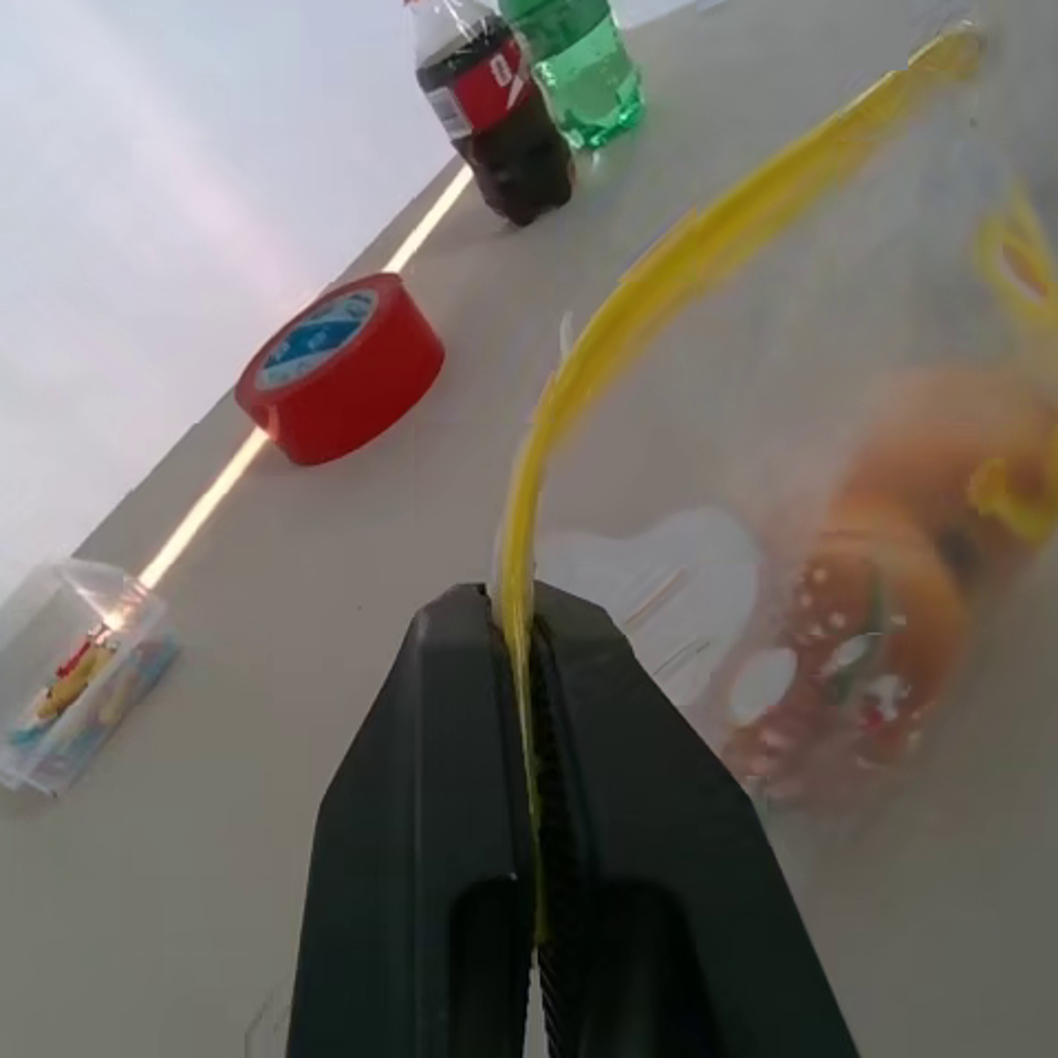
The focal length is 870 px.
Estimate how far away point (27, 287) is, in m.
0.728
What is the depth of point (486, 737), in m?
0.068
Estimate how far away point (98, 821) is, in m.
0.341
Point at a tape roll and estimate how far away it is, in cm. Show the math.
Location: (333, 380)
Endpoints: (267, 432), (418, 311)
Size in pixels = sqrt((418 - 267)^2 + (432 - 311)^2) = 193 px
Actual size: about 10.1 cm
Distance from the camera = focal length * actual size / size in pixels = 870 * 10.1 / 193 = 45.5 cm
